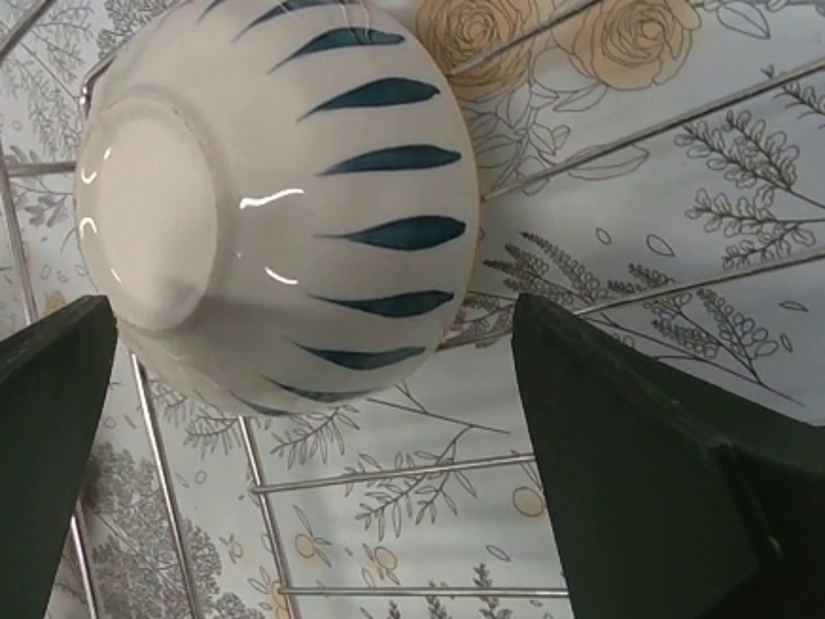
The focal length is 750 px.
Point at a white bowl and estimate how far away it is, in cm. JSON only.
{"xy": [277, 180], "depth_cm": 14.7}
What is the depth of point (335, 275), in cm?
14.8
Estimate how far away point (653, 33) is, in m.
0.169
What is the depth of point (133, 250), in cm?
16.7
